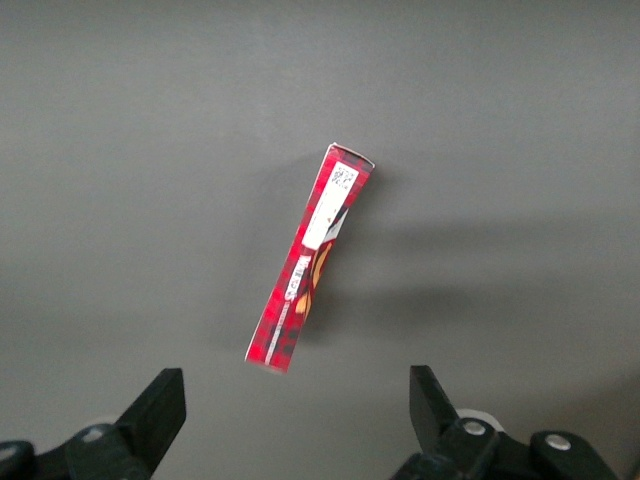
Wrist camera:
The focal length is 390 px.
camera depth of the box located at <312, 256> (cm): 33.0
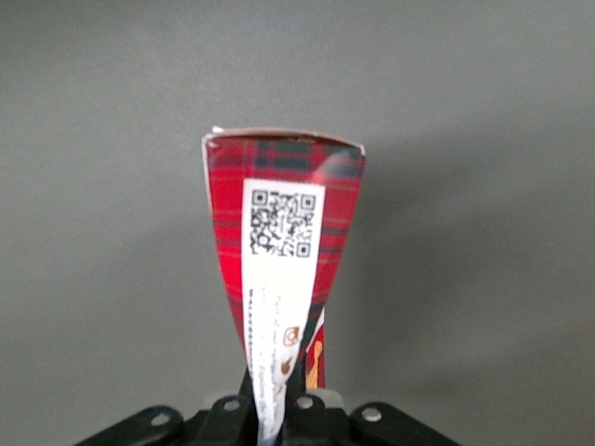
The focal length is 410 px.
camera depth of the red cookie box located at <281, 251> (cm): 10.5
